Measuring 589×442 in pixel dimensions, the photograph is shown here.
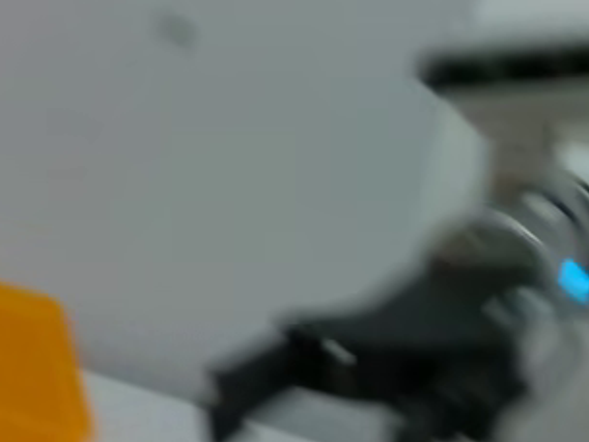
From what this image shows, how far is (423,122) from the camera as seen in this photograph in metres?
0.846

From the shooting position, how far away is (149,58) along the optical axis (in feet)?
2.788

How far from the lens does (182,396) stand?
0.889 m

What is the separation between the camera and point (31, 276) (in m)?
0.881

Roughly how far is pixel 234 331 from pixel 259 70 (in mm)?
194

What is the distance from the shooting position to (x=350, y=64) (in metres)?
0.843

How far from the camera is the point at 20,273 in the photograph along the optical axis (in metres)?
0.881

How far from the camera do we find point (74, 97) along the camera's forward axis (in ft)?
2.812

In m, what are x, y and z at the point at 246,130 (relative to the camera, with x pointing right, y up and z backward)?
(-0.035, 0.066, -0.854)

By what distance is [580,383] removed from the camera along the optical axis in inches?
95.82

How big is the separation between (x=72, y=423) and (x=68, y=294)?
0.298 metres

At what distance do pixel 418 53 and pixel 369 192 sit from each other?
0.342 ft

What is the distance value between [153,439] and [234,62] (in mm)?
272

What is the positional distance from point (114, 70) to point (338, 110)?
0.166m

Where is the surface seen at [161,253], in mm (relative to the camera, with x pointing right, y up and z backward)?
(-99, -25, -873)

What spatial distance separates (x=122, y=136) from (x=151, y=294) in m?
0.121

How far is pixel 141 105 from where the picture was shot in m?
0.856

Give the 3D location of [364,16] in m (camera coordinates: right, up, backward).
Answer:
(0.049, 0.145, -0.837)
